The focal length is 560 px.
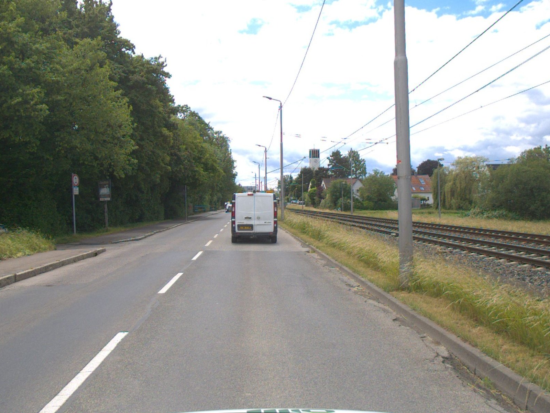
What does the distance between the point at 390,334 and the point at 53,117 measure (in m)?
22.6

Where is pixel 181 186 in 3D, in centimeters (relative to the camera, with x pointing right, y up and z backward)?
(-891, 178, -5264)

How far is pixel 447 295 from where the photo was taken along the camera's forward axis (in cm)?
847

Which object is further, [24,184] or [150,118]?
[150,118]

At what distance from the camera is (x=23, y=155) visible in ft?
79.8

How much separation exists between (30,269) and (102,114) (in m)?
14.4

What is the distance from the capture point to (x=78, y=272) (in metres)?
13.9

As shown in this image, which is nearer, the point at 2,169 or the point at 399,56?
the point at 399,56

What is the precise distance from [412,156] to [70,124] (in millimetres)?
21442

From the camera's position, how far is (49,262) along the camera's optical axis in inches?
596

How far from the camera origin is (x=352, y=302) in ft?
29.4

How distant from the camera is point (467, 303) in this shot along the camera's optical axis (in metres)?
7.33

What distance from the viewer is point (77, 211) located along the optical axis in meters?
33.7

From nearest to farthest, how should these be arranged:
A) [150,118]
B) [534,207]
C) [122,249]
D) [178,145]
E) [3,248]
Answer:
[3,248] → [122,249] → [150,118] → [178,145] → [534,207]

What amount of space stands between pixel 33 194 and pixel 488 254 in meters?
21.6

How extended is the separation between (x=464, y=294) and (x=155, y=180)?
37083 millimetres

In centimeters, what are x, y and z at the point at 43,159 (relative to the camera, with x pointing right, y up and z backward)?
(-1182, 229, -2800)

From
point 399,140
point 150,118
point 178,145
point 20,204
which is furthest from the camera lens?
point 178,145

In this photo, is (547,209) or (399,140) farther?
(547,209)

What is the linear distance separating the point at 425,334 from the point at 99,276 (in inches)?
343

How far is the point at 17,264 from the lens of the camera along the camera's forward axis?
14.9 meters

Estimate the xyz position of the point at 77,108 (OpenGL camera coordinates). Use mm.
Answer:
(-9021, 4286, -25167)

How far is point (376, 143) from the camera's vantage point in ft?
139
